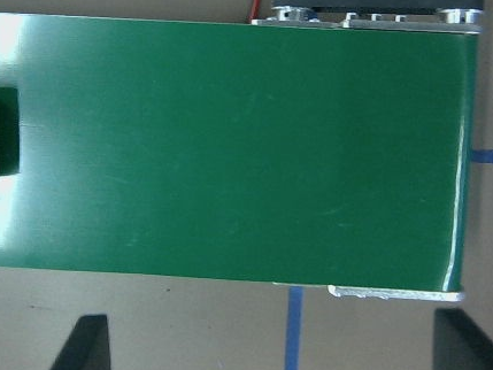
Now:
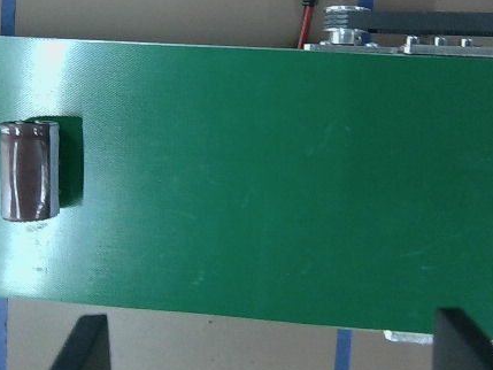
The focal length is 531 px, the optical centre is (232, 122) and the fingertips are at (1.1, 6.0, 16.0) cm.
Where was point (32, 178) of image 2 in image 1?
out of view
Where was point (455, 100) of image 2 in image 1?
[388, 71]
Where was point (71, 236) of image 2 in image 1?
[9, 202]
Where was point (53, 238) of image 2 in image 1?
out of view
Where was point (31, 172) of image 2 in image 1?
out of view
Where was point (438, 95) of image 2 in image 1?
[373, 67]
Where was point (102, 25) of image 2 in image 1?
[56, 2]
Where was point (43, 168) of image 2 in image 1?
out of view
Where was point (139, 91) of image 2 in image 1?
[74, 62]
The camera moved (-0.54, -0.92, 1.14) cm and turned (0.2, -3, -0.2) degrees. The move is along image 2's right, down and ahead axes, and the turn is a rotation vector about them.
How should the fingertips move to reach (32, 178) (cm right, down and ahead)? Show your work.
In image 1: out of view, so can't triangulate
Estimated depth ≈ 28.6 cm
Right of the camera = (x - centre x) × depth / focal length = (32 - 232) × 28.6 / 531 = -10.8 cm
Down from the camera = (y - centre y) × depth / focal length = (178 - 122) × 28.6 / 531 = 3.0 cm
From the fingertips = (right, down, depth) - fingertips = (-10.8, 3.0, 28.6) - (1.1, 6.0, 16.0) = (-11.9, -3.0, 12.6) cm
Would the fingertips close on that exact spot? no
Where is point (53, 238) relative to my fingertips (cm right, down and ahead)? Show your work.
In image 1: out of view, so can't triangulate
Estimated depth ≈ 30.3 cm
Right of the camera = (x - centre x) × depth / focal length = (53 - 232) × 30.3 / 531 = -10.2 cm
Down from the camera = (y - centre y) × depth / focal length = (238 - 122) × 30.3 / 531 = 6.6 cm
From the fingertips = (right, down, depth) - fingertips = (-10.2, 6.6, 30.3) - (1.1, 6.0, 16.0) = (-11.3, 0.6, 14.3) cm
Would the fingertips close on that exact spot? no
